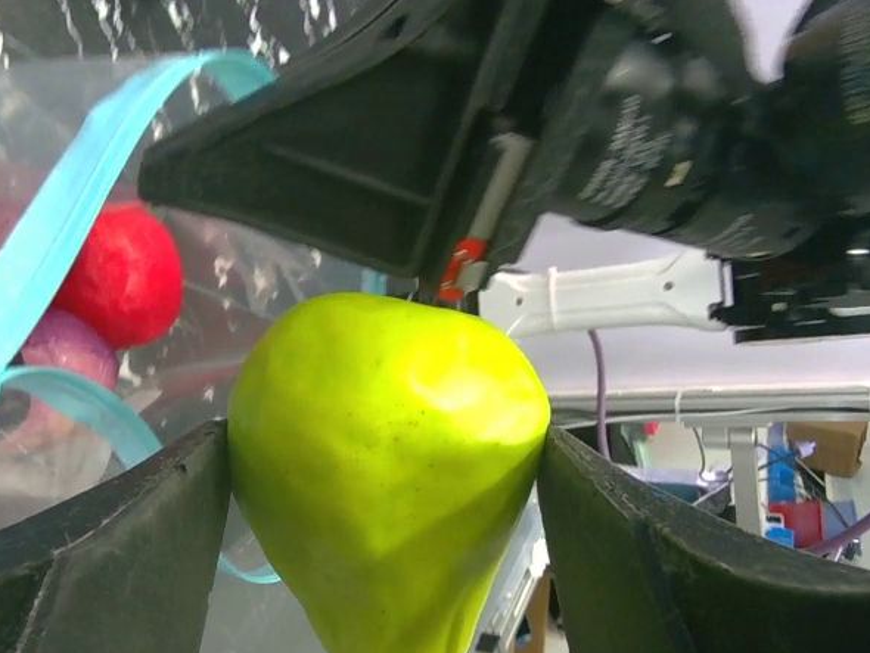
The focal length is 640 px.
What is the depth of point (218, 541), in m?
0.14
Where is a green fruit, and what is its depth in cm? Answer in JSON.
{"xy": [388, 413], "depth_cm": 11.5}
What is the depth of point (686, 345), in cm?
81.6
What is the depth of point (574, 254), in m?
0.83
